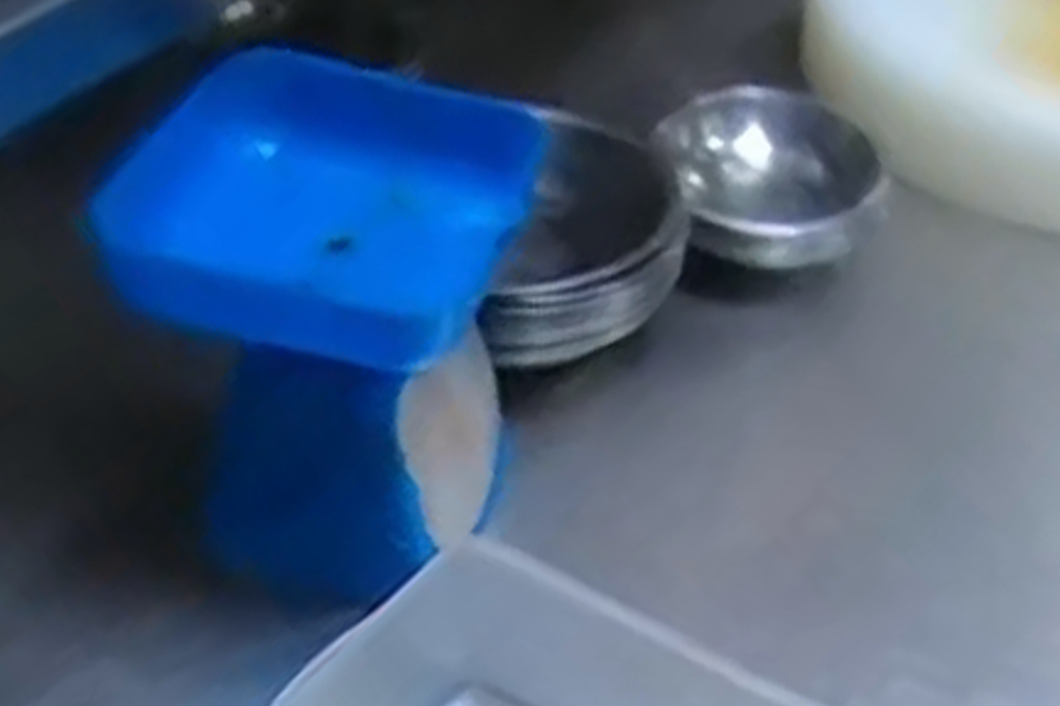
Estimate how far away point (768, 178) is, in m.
1.020
